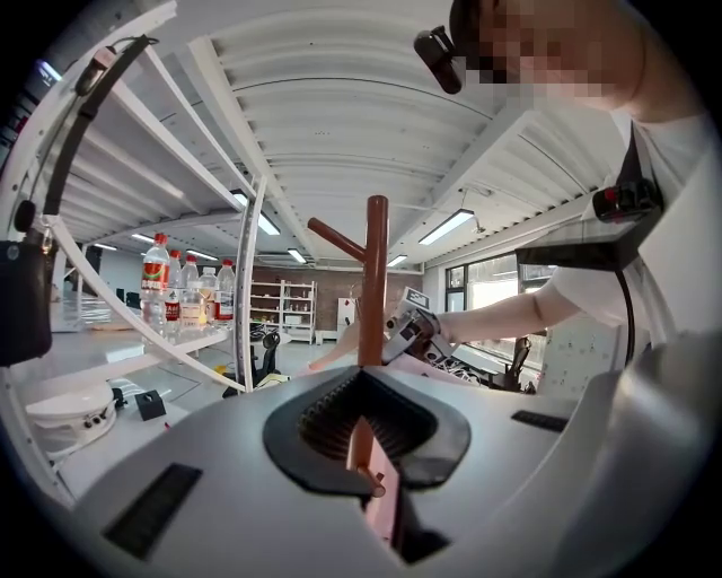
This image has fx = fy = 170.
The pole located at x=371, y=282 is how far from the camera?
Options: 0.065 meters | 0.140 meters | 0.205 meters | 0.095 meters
0.205 meters
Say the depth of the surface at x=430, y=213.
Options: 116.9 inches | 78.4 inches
78.4 inches
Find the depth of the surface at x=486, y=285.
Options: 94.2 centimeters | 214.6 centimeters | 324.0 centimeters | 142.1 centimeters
324.0 centimeters
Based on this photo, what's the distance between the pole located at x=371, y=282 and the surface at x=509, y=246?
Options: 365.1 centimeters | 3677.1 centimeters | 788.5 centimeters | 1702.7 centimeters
365.1 centimeters
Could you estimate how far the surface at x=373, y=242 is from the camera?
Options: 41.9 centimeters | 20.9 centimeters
20.9 centimeters
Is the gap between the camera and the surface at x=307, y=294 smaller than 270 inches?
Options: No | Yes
Yes
